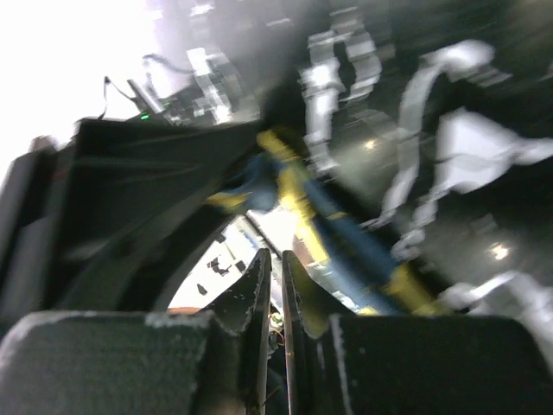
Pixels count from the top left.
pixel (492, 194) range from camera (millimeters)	67
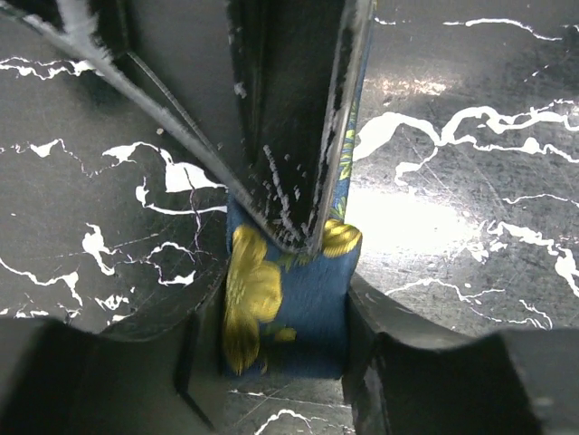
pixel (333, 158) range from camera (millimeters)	86
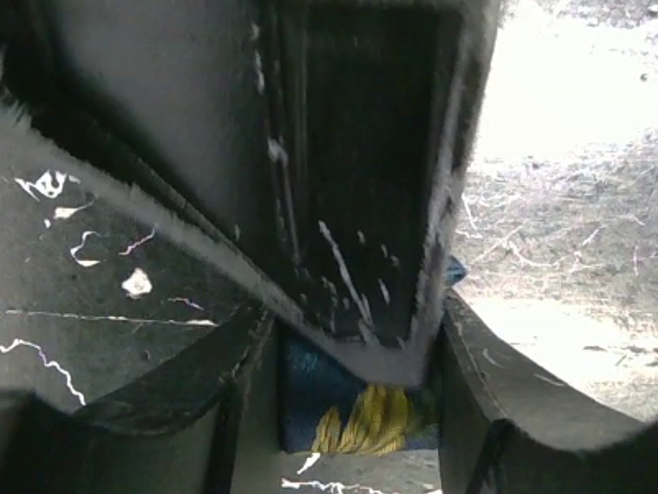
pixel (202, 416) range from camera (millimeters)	72
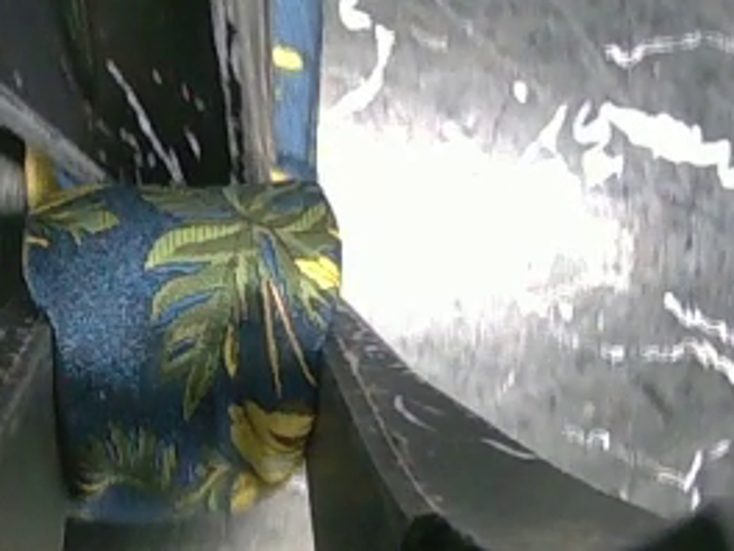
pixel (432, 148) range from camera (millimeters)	193
